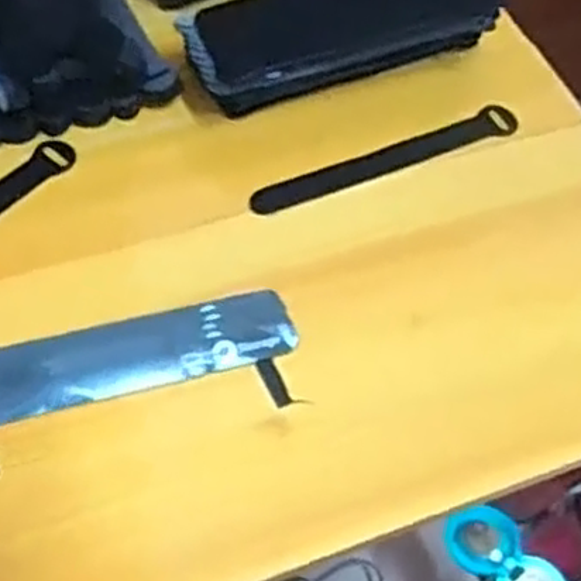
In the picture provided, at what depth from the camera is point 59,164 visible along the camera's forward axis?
57.9 centimetres

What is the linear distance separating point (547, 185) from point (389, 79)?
132mm

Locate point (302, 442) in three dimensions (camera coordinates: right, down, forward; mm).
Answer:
(6, 80, 494)

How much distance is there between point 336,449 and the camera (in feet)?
1.621

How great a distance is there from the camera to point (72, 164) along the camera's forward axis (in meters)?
0.581

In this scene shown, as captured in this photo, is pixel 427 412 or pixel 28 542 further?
pixel 427 412

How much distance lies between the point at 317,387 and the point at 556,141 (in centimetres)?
25.1

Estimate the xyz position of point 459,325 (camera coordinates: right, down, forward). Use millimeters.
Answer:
(96, 20, 535)

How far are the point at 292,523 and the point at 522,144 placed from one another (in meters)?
0.303

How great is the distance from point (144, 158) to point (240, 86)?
7.6 cm

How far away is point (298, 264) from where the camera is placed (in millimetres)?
552

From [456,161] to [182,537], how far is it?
299 mm

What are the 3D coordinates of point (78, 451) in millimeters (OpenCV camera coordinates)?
(-110, 83, 476)

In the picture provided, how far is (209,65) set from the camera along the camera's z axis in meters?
0.575

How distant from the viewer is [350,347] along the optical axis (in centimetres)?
52.5

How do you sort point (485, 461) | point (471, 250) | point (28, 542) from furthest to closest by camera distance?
point (471, 250), point (485, 461), point (28, 542)

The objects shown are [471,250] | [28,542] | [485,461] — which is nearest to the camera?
[28,542]

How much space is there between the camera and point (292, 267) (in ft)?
1.806

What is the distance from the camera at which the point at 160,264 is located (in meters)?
0.543

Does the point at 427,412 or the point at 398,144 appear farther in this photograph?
the point at 398,144

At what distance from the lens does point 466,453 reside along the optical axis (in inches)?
19.66

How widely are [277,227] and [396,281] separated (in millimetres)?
80

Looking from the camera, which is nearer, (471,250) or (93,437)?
(93,437)
